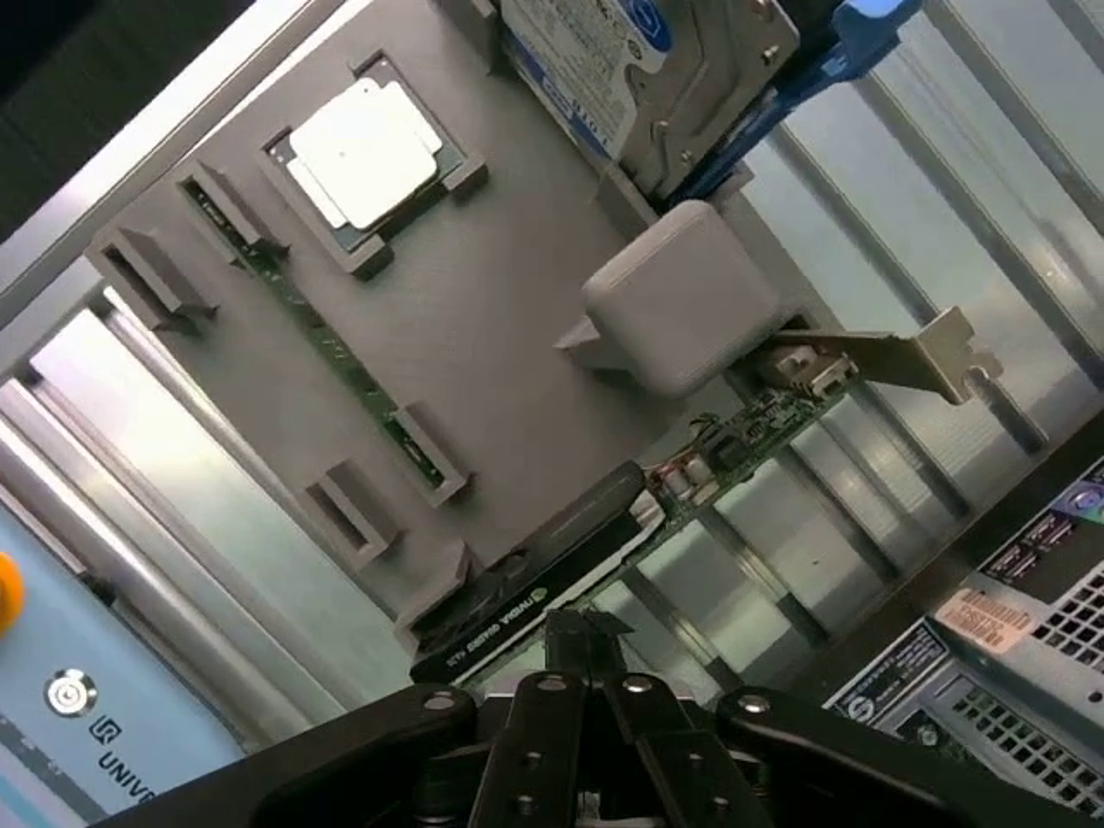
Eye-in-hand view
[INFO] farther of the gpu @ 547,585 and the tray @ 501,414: tray
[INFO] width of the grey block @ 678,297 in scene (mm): 29
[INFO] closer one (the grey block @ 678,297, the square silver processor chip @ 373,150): grey block
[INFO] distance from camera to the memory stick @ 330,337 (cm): 25.0
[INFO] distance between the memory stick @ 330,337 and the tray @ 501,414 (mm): 70
